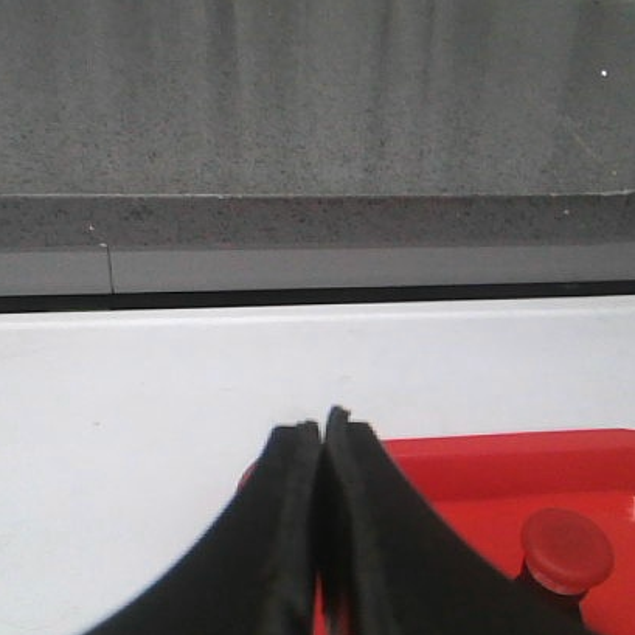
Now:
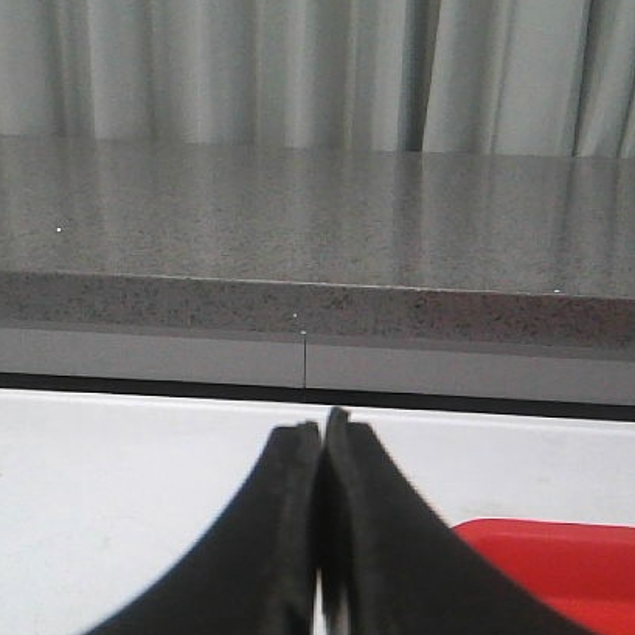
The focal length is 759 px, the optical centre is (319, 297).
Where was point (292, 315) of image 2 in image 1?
[88, 229]
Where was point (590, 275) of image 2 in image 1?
[391, 164]
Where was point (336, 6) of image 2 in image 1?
out of view
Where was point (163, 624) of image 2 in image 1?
on the gripper
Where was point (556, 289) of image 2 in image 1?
[357, 186]
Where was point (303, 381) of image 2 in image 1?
[109, 287]
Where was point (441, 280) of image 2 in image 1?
[244, 181]
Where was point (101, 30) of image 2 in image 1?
out of view
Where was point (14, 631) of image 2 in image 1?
out of view
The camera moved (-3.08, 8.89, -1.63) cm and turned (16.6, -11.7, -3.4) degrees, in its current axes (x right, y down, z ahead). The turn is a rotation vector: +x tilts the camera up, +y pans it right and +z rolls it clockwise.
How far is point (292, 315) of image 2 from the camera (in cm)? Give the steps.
Same point in image 1: (88, 229)
Lens distortion: small
Corrected for the turn = (88, 229) rotated by (-16.6, 11.7, 3.4) degrees = (246, 441)
Parallax in y = 441 - 315 = 126 px
Pixels from centre = 441 - 297 = 144 px
Depth = (focal length * move down - pixels from centre * move ahead) / parallax = (759 * 8.89 - 144 * (-1.63)) / 126 = (6747.51 - (-234.72)) / 126 = 6982.23 / 126 = 55.4 cm
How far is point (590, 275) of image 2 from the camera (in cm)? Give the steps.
Same point in image 1: (391, 164)
Lens distortion: small
Corrected for the turn = (391, 164) rotated by (-16.6, 11.7, 3.4) degrees = (554, 395)
Parallax in y = 395 - 275 = 120 px
Pixels from centre = 395 - 297 = 98 px
Depth = (focal length * move down - pixels from centre * move ahead) / parallax = (759 * 8.89 - 98 * (-1.63)) / 120 = (6747.51 - (-159.74)) / 120 = 6907.25 / 120 = 57.6 cm
